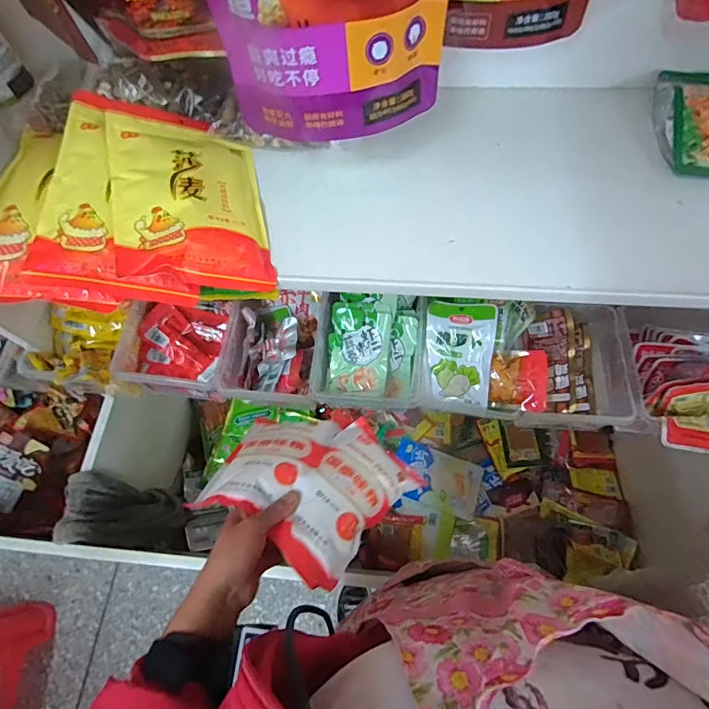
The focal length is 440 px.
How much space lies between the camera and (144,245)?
15.70 inches

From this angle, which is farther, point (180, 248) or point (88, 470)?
point (88, 470)

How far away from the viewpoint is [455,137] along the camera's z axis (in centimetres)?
51.3

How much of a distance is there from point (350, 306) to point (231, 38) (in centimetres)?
35.3

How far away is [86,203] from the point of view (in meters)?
0.42

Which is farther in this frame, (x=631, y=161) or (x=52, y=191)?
(x=631, y=161)

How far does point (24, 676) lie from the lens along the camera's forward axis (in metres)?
1.17

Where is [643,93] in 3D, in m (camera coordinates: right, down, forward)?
(0.340, -0.308, 0.513)

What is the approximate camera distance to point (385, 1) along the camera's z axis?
348mm

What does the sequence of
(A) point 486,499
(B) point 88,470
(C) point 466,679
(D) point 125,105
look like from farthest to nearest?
(A) point 486,499
(B) point 88,470
(D) point 125,105
(C) point 466,679

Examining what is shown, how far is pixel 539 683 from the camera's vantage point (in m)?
0.20

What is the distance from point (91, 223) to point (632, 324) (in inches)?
30.23

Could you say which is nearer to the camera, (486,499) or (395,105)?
(395,105)

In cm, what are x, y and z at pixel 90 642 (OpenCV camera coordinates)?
(-74.1, 81.0, 122.7)

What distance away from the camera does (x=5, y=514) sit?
3.680 ft

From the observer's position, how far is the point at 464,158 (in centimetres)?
50.7

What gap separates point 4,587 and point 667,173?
6.025 ft

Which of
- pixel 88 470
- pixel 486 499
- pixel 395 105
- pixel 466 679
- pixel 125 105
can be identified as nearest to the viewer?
pixel 466 679

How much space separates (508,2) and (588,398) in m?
0.51

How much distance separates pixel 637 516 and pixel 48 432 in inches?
61.59

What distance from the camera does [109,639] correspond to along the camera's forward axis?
1.22m

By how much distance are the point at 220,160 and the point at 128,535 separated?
0.88 meters

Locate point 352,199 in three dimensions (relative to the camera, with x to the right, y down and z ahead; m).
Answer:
(-0.003, -0.177, 0.499)
